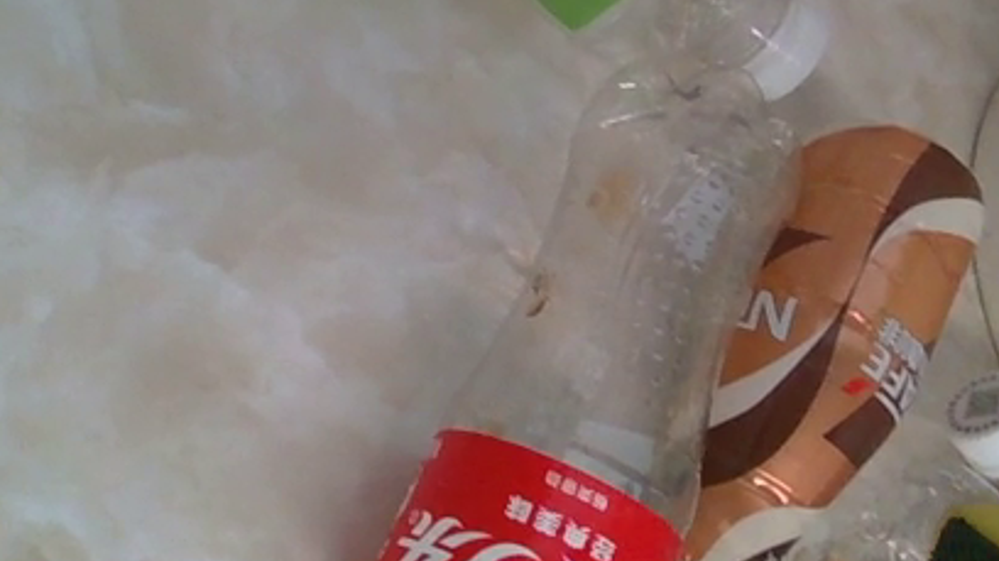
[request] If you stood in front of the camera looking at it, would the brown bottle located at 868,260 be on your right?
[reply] no
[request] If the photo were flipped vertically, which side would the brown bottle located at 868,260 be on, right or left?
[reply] right
